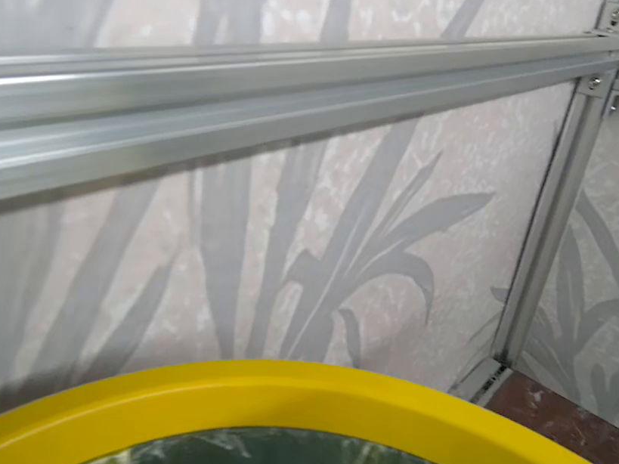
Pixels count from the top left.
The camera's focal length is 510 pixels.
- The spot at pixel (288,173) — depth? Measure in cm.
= 27.9
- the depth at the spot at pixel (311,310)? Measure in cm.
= 34.8
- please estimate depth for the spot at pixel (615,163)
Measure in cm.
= 61.2
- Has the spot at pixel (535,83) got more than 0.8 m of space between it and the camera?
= Nope
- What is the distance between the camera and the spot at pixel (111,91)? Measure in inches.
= 5.9
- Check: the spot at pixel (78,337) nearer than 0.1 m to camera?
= Nope
